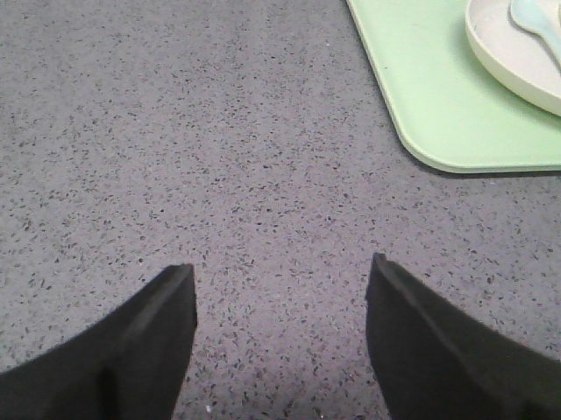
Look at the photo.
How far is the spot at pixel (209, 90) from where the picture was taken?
about 31.3 cm
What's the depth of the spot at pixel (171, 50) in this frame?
about 34.1 cm
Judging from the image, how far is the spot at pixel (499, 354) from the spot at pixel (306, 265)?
about 15.8 cm
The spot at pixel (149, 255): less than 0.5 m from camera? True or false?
true
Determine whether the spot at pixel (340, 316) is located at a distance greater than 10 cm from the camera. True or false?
true
